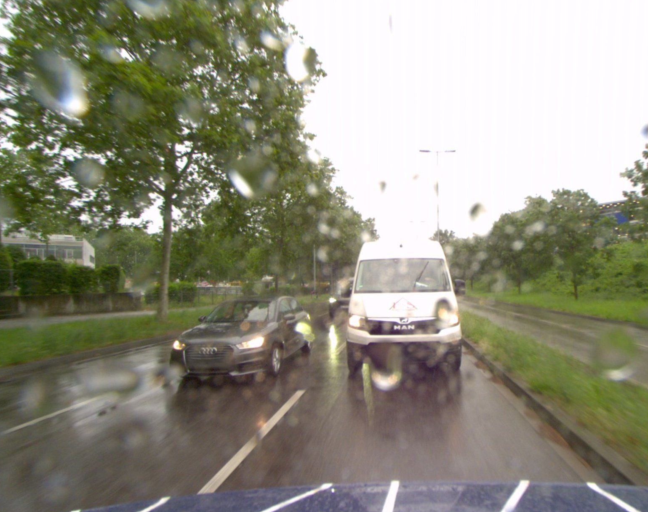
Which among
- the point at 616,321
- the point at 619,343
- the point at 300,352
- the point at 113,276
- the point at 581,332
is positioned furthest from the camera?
the point at 113,276

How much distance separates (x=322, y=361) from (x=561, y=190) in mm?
27587

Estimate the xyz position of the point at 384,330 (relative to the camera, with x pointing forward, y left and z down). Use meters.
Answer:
(5.91, -1.00, 1.18)

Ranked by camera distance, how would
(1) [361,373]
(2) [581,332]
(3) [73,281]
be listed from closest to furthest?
(1) [361,373] → (2) [581,332] → (3) [73,281]

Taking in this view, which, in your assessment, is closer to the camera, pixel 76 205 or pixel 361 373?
pixel 361 373

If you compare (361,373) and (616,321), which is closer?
(361,373)

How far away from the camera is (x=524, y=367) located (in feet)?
17.2

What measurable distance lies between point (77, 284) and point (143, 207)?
783 centimetres

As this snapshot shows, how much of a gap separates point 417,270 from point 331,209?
73.0ft

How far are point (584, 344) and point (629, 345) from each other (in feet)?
4.61

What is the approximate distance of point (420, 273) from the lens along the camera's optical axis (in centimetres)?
858

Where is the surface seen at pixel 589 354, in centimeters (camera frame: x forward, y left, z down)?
(814, -651, 238)

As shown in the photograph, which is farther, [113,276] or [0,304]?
[113,276]

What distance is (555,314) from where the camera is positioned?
2127 centimetres

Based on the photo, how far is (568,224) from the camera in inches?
977

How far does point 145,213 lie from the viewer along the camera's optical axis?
18706mm

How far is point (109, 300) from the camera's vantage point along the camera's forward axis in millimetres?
27005

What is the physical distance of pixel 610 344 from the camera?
31.6 feet

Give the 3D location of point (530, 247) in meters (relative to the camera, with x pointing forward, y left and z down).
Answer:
(26.84, -15.82, -0.71)

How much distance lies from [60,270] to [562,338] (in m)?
25.1

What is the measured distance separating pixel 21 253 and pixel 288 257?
53.3ft

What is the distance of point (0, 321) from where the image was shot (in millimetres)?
20391

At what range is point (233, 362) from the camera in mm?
6191
